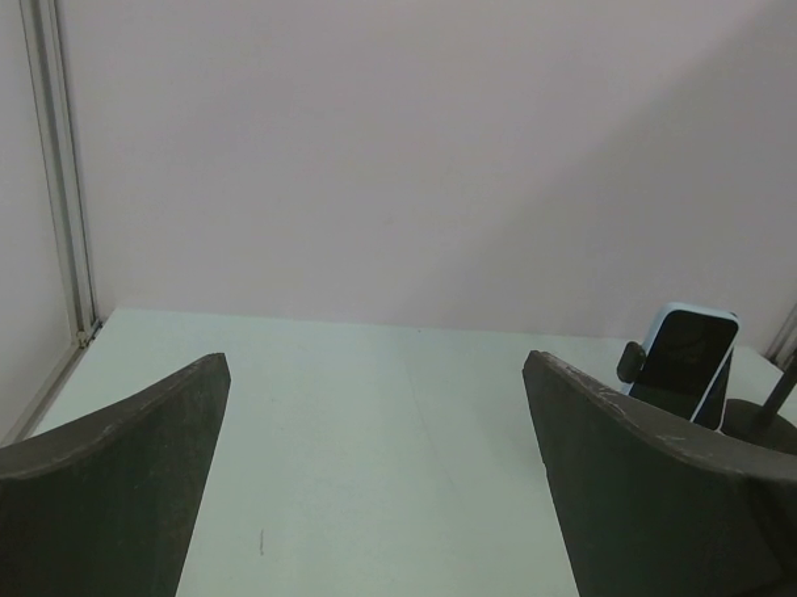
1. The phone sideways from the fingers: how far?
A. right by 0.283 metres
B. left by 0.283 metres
A.
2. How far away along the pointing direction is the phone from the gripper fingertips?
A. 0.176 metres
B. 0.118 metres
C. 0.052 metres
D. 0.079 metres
A.
